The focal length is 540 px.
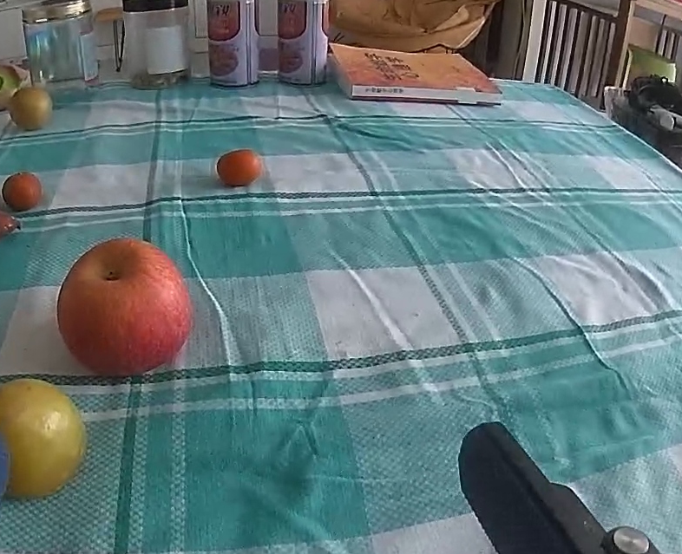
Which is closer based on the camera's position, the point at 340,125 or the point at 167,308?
the point at 167,308

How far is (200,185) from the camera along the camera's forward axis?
0.405m

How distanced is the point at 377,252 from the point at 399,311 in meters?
0.059

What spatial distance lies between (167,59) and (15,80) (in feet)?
0.657

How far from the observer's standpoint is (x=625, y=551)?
0.227ft

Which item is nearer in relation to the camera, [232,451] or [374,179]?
[232,451]

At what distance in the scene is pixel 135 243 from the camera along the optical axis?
0.240 meters

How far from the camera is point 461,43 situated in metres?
1.856

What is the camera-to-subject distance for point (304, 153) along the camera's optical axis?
1.544 ft

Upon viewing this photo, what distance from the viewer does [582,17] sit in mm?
2008

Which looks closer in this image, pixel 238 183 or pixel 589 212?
pixel 238 183

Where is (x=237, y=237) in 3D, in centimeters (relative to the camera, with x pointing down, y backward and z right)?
(-2.7, -35.3, -6.9)

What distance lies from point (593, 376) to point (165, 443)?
0.754 feet

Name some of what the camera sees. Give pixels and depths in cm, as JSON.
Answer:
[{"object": "yellow fruit", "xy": [37, 435], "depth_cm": 16.6}, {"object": "book", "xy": [410, 75], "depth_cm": 63.3}, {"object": "red apple", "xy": [124, 305], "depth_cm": 21.7}]

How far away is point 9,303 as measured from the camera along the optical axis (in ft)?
0.895

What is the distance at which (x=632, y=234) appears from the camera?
42.0cm

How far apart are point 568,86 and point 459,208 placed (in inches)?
86.05

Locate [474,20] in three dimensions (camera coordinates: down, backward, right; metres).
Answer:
(-0.945, -1.808, 0.539)
